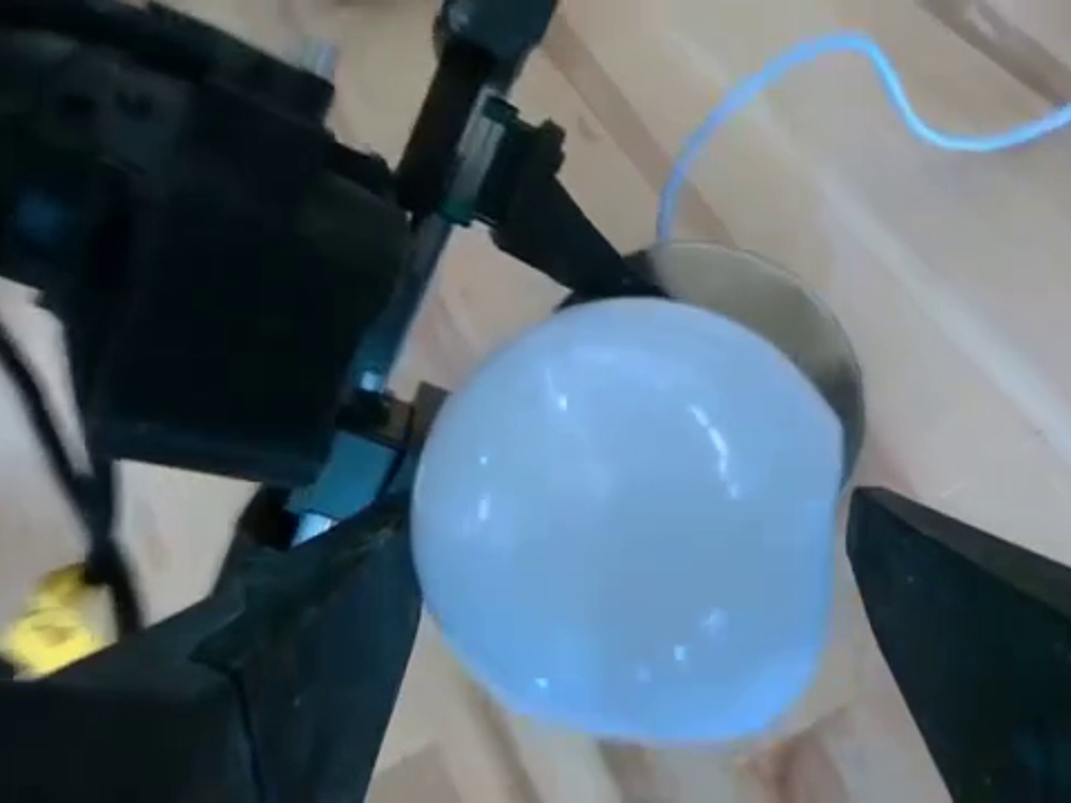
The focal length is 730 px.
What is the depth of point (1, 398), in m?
0.39
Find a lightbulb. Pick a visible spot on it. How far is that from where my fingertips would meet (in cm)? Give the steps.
Where the fingertips would meet: at (653, 528), depth ~ 10.9 cm
Lightbulb: at (628, 514), depth ~ 8.9 cm
Ahead = object depth - fingertip depth = 8.9 - 10.9 = -2.0 cm
Right of the fingertips ~ -0.5 cm
Down from the fingertips ~ -0.5 cm
Straight-line distance = sqrt(ahead**2 + right**2 + down**2) = sqrt((-2.0)**2 + (-0.5)**2 + (-0.5)**2) = 2.1 cm
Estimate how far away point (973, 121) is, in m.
0.24
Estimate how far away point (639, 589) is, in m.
0.09
